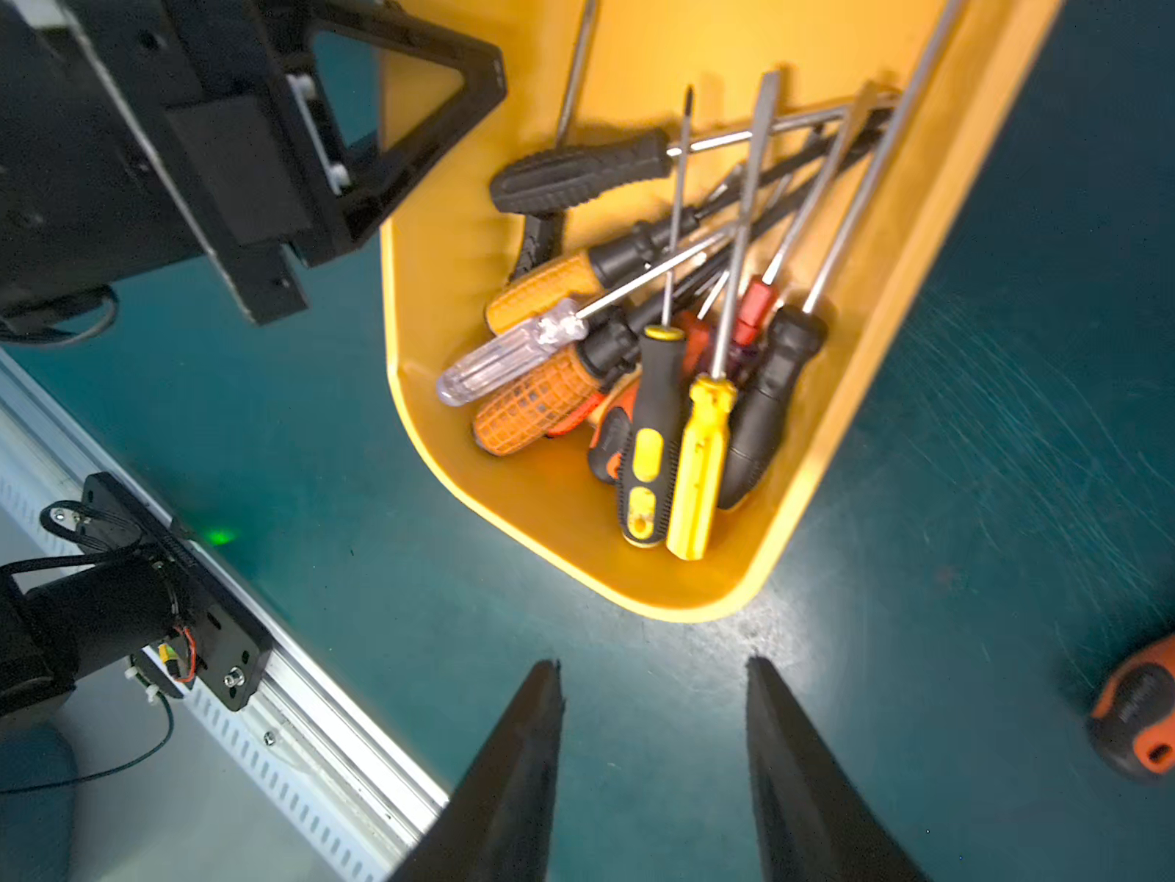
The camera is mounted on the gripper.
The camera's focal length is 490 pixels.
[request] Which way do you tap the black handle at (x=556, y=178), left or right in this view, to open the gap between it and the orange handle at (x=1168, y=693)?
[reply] Left.
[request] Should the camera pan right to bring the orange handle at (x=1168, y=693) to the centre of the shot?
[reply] Yes.
